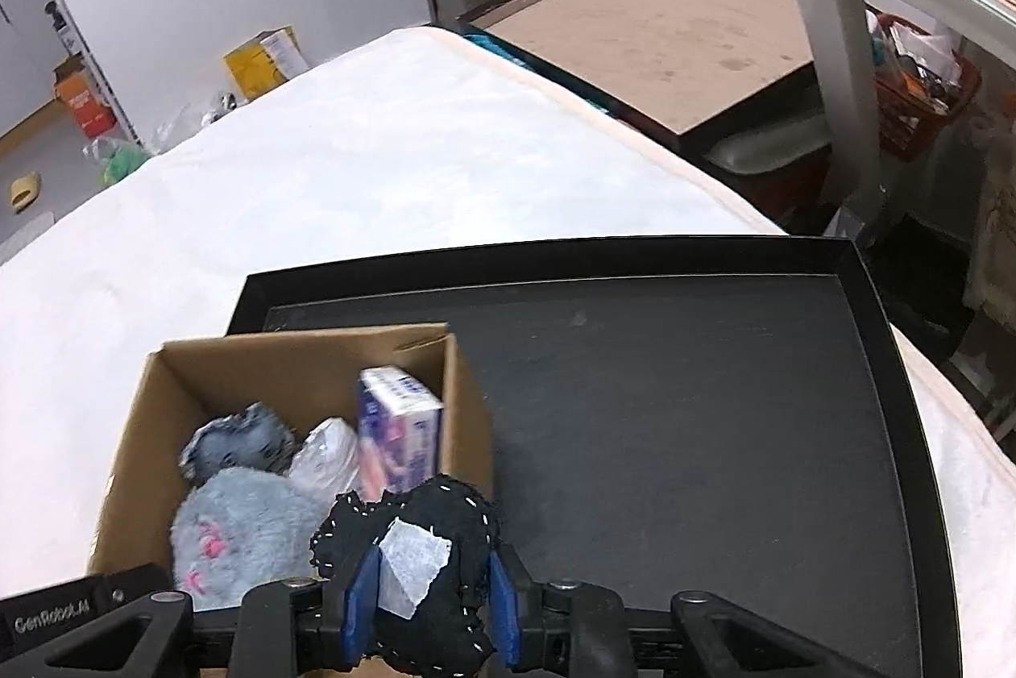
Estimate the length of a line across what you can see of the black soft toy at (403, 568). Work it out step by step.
True size ≈ 3.9 cm
Edge pixels: (399, 669), (407, 492)
Apparent size = √((407 − 399)² + (669 − 492)²) = 177 px
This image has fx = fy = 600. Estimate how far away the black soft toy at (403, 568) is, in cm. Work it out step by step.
Distance from the camera = focal length × true size / apparent size = 600 × 3.9 / 177 = 13.2 cm
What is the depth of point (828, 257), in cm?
32.2
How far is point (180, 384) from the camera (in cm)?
28.9
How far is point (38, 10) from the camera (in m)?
1.628
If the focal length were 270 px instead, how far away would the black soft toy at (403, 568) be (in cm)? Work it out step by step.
Distance from the camera = focal length × true size / apparent size = 270 × 3.9 / 177 = 5.9 cm
